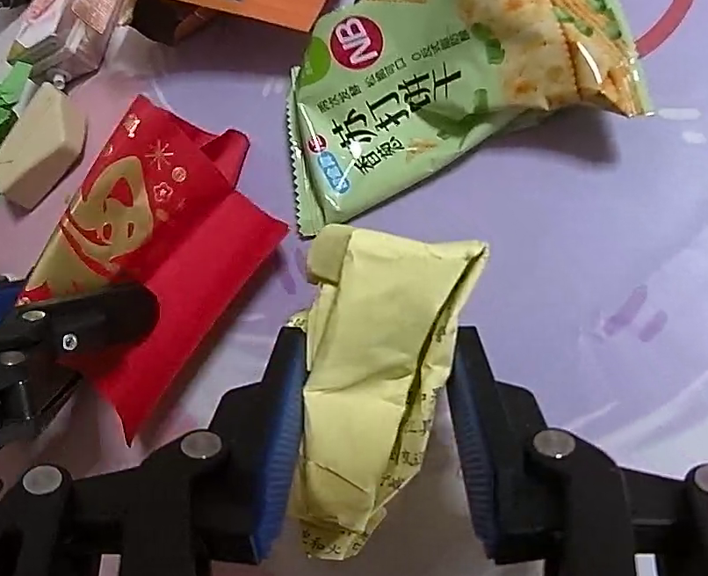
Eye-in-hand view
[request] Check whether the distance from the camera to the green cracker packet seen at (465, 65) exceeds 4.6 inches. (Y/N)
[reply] Y.
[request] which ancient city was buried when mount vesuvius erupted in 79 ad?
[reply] pompeii was buried by the eruption, along with nearby towns like herculaneum.
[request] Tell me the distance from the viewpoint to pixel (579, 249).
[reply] 5.7 inches.
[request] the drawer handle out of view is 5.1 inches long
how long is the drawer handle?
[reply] the drawer handle is 5.1 inches long.
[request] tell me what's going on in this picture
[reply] a black gripper with blue pads has its jaws on either side of a crumpled piece of yellow paper. around it on a pale purple surface are a shiny green packet, a red and gold paper item and a few other bits near the top left.
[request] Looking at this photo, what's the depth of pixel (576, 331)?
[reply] 5.5 inches.
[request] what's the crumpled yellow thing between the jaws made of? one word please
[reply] paper
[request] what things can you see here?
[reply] there's a folded yellow paper, a green cracker packet, a red and gold paper packet, a beige block and some black gripper parts.
